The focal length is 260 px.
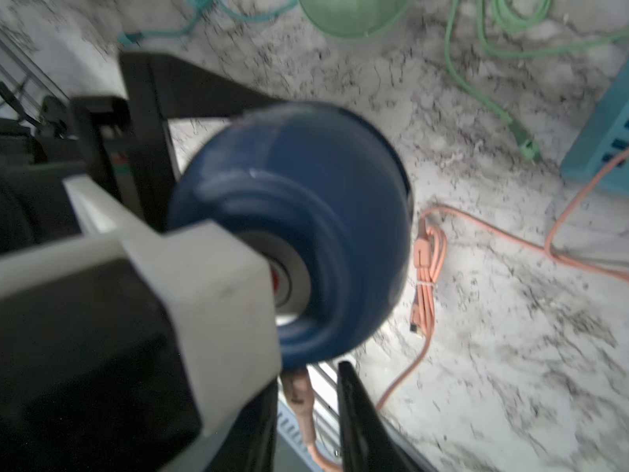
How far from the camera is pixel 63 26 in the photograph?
32.2 cm

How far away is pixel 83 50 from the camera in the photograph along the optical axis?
1.055ft

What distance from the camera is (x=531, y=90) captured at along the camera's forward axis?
0.698ft

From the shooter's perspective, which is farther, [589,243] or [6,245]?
[589,243]

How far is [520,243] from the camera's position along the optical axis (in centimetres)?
23.6

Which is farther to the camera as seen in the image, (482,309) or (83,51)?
(83,51)

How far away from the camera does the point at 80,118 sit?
0.086 metres

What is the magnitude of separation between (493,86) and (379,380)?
29.1cm

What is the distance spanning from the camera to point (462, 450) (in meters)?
0.296

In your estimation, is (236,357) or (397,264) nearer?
(236,357)

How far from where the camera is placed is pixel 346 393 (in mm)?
79

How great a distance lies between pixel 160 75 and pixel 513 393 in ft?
1.191

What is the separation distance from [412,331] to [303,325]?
9.15 inches

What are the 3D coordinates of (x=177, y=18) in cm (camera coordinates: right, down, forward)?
(-15.0, -22.1, 27.9)

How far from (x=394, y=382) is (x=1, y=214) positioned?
33.2cm

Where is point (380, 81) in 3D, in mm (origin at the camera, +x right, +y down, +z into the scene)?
(60, -132, 240)

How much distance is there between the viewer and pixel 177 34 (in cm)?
28.3
